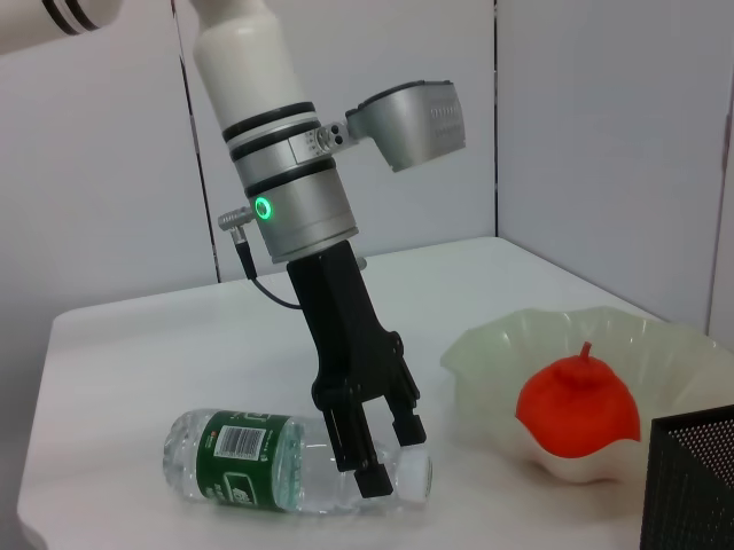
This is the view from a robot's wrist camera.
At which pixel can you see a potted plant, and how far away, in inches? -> This image doesn't seem to have a potted plant in it.
